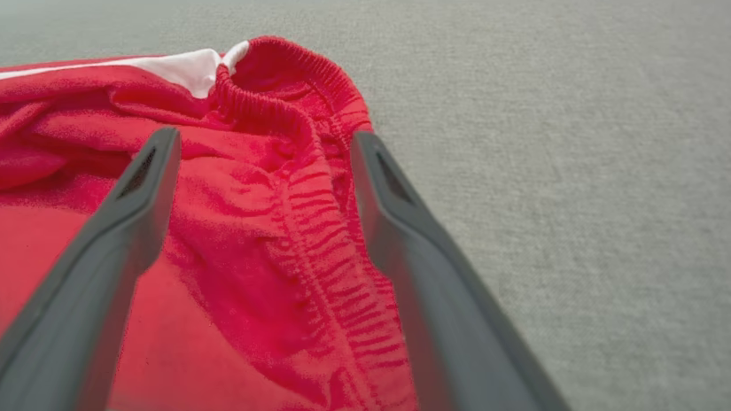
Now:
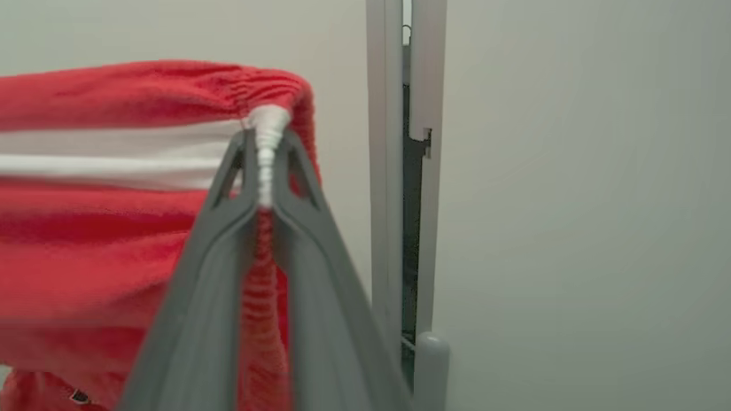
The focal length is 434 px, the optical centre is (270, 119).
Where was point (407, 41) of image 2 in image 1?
out of view
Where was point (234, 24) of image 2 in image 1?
out of view
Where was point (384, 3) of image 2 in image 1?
out of view
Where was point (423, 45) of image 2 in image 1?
out of view
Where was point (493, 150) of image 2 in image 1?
out of view
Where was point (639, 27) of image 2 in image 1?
out of view
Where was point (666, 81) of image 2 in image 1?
out of view
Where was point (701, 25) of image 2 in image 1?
out of view
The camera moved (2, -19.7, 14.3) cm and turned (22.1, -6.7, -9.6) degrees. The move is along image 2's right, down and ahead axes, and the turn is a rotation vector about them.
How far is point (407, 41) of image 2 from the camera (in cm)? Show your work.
Same point in image 1: out of view, so can't triangulate
Depth by eye ≈ 46.1 cm
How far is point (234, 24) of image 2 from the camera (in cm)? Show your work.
Same point in image 1: out of view, so can't triangulate
Depth by eye ≈ 51.4 cm
